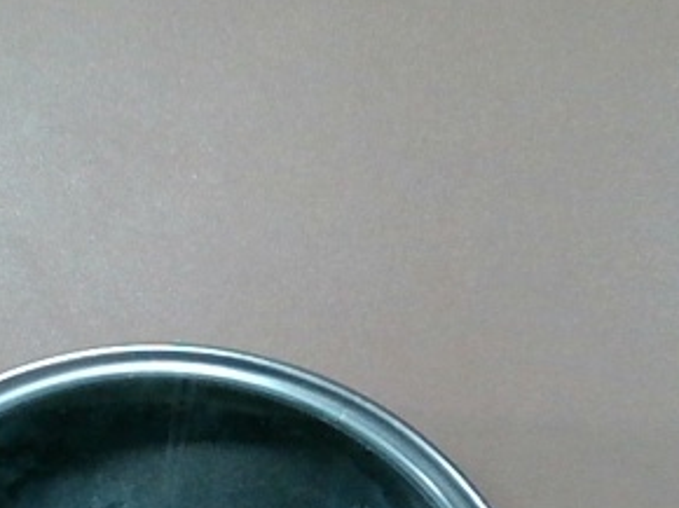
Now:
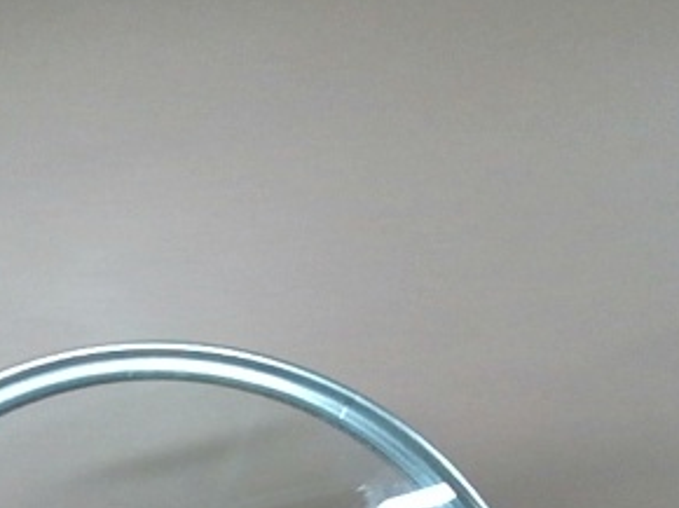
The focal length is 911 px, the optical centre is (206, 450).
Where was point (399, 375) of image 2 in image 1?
out of view
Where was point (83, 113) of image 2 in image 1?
out of view
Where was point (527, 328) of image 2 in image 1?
out of view
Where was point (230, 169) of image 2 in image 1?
out of view
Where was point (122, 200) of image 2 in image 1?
out of view
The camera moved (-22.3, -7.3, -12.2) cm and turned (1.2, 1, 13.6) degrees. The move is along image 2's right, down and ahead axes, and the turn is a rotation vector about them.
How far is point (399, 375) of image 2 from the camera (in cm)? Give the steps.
Same point in image 1: out of view, so can't triangulate
Depth ~ 39.0 cm
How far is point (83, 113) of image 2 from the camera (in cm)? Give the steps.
Same point in image 1: out of view, so can't triangulate
Depth ~ 38.0 cm
